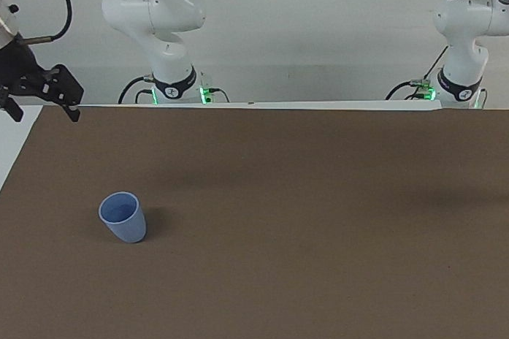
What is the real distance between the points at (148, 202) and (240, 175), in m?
0.223
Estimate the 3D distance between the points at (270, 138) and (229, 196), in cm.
20.6
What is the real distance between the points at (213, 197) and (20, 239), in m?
0.425
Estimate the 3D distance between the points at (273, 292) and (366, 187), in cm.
34.8
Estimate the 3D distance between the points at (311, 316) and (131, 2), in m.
0.844
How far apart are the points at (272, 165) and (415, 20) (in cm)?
98.7
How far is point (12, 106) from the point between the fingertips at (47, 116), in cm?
4.9
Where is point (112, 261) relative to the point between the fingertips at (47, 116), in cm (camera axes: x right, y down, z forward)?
0.1, 27.0, 23.7
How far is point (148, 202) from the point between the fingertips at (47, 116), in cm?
36.0
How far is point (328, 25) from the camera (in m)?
1.746
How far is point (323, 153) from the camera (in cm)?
115.0
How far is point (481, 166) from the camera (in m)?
1.130
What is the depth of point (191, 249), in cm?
98.6
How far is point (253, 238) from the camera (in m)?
1.001
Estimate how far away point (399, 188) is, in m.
1.094
